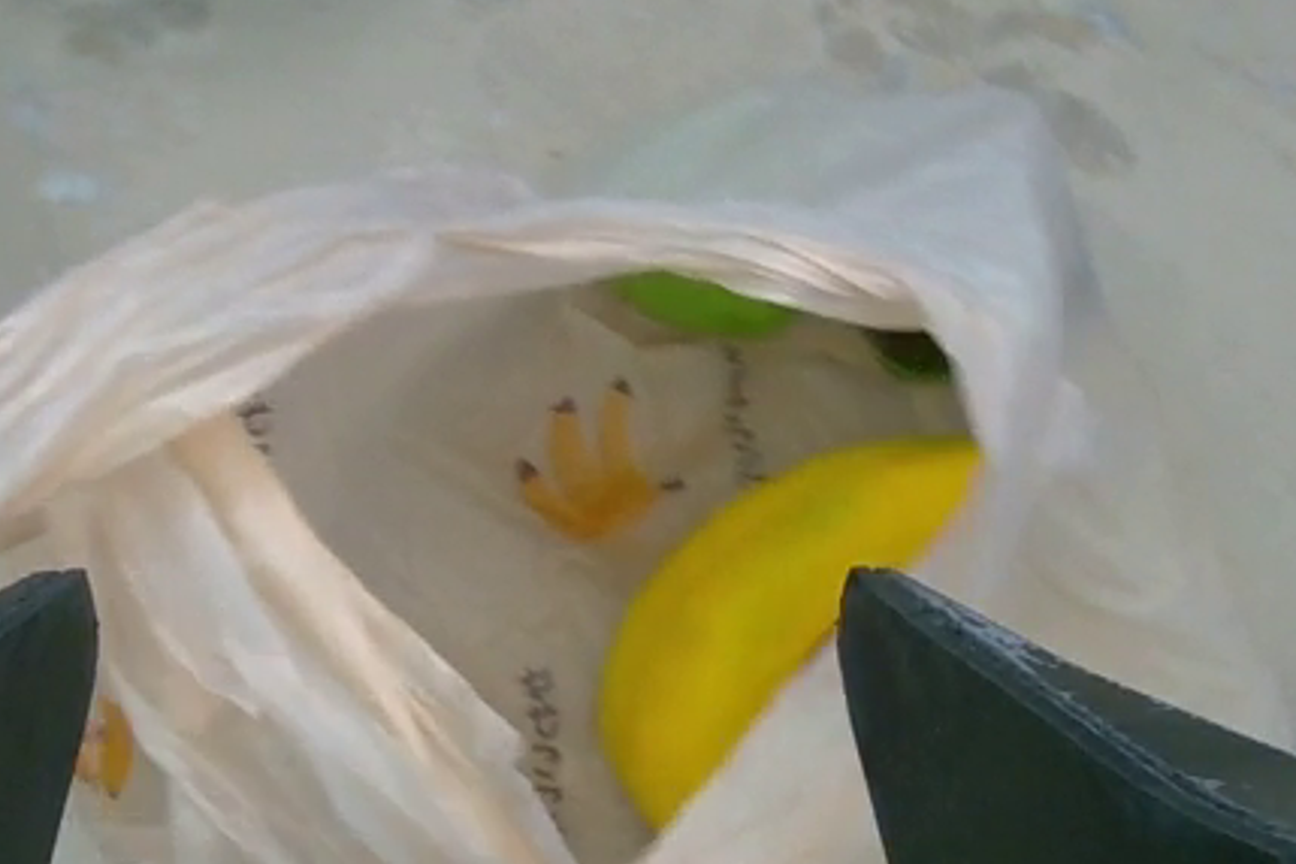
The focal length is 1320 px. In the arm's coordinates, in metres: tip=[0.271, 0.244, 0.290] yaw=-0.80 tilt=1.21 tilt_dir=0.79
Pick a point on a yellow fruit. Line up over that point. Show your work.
Yellow fruit: pixel (729, 620)
Going straight down, the gripper lands at: (495, 704)
Error right in the picture ≈ 0.057 m
Error up in the picture ≈ 0.042 m
Picture right, in the arm's axes = (cos(yaw), sin(yaw)) = (cos(-0.80), sin(-0.80)) = (0.697, -0.717)
Picture up, in the arm's axes = (-sin(yaw), cos(yaw)) = (0.717, 0.697)
Move = error right · picture right + error up · picture up = 0.057 · (0.697, -0.717) + 0.042 · (0.717, 0.697) = (0.070, -0.012) m
New position = tip + move = (0.271, 0.244) + (0.070, -0.012) = (0.341, 0.232) m
Distance to move = √(0.070² + (-0.012)²) = 0.071 m
Lined up to begin with (within 0.02 m)? 0.071 ≥ 0.02, so no
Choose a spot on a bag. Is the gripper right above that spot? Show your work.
Bag: pixel (367, 454)
Going straight down, the gripper lands at: (495, 704)
Error right in the picture ≈ -0.052 m
Error up in the picture ≈ 0.112 m
Picture right, in the arm's axes = (cos(yaw), sin(yaw)) = (cos(-0.80), sin(-0.80)) = (0.697, -0.717)
Picture up, in the arm's axes = (-sin(yaw), cos(yaw)) = (0.717, 0.697)
Move = error right · picture right + error up · picture up = -0.052 · (0.697, -0.717) + 0.112 · (0.717, 0.697) = (0.044, 0.115) m
New position = tip + move = (0.271, 0.244) + (0.044, 0.115) = (0.315, 0.359) m
Distance to move = √(0.044² + 0.115²) = 0.123 m
Lined up (within 0.02 m)? 0.123 ≥ 0.02, so no
